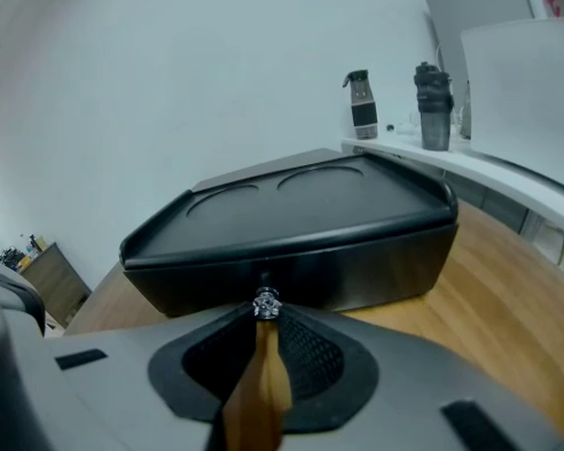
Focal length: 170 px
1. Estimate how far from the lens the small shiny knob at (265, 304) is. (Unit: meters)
0.109
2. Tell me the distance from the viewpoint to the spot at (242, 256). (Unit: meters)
0.096
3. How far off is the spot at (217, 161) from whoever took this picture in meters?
0.703
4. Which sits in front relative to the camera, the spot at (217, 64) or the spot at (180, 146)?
spot at (217, 64)
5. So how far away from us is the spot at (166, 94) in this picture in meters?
0.525
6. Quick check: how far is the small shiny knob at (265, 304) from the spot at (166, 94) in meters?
0.866
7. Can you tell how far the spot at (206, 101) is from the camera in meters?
0.573
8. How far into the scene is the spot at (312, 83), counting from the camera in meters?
0.585
